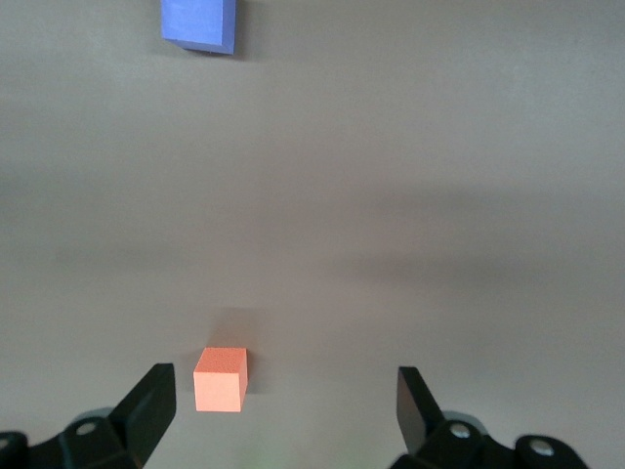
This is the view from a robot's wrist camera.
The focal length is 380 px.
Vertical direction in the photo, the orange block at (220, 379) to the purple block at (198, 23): up.
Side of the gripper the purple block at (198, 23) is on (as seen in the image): left
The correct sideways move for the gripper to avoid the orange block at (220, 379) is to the right.
